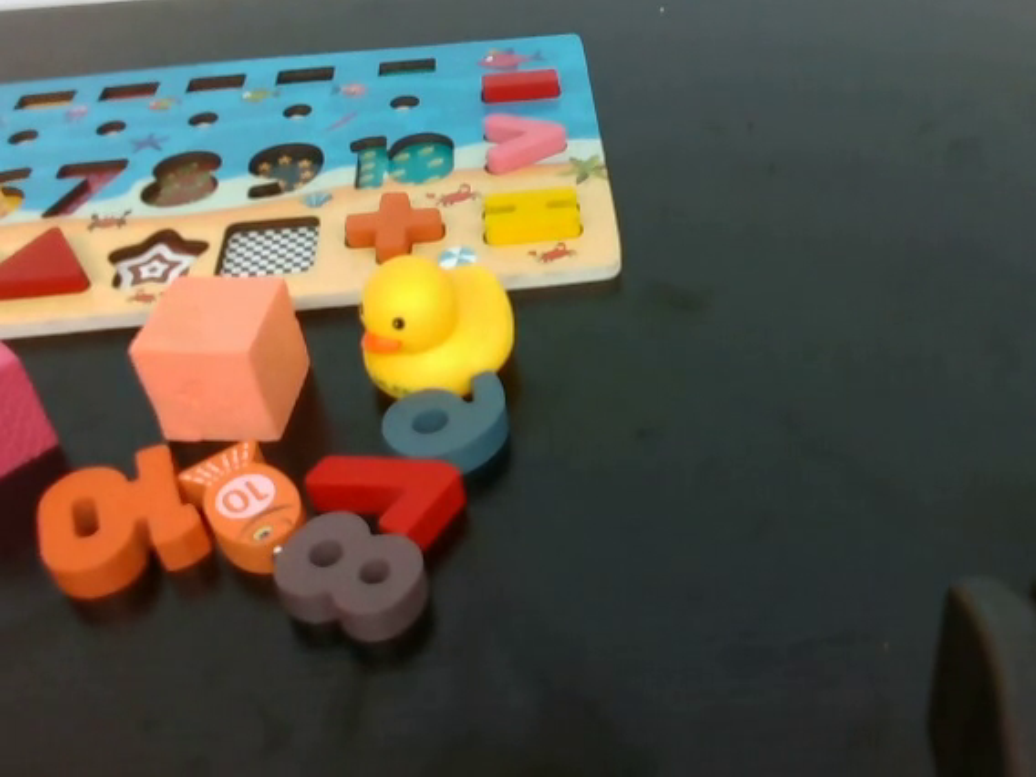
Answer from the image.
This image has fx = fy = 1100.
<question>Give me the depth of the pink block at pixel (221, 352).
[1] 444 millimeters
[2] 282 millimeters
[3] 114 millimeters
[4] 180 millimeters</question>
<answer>[2]</answer>
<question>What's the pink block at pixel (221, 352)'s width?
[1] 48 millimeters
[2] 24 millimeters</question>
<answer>[1]</answer>
